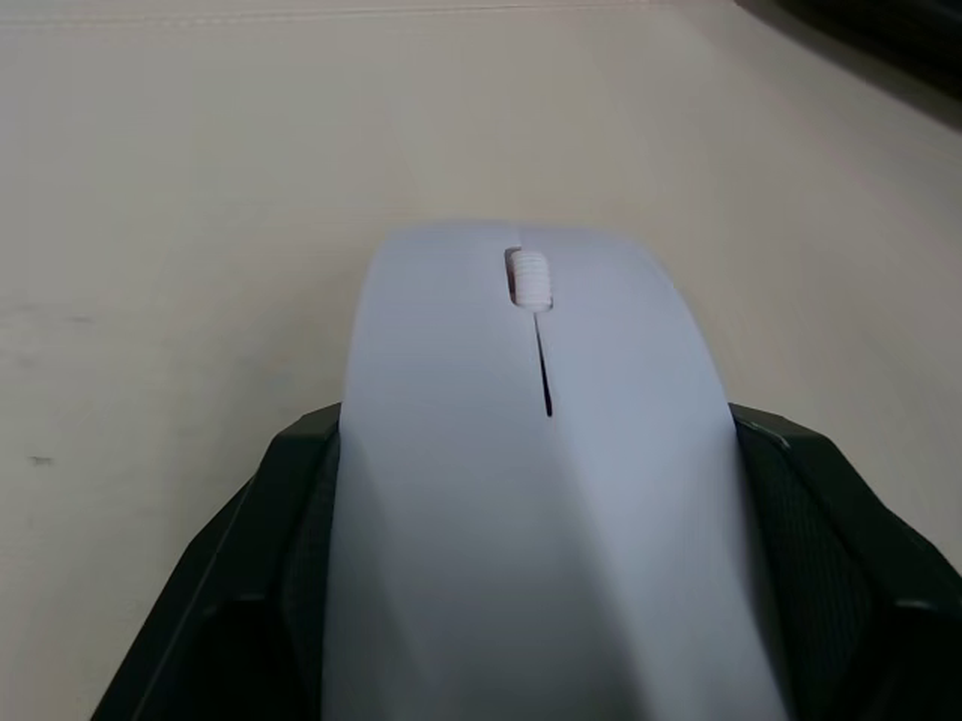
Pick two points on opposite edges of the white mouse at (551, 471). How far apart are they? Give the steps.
True span ≈ 5.5 cm
Edges: (338, 471), (740, 471)
Span in the image = 740 − 338 = 402 px
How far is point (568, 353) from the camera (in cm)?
8.9
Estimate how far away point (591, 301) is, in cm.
9.8
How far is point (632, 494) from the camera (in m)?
0.077
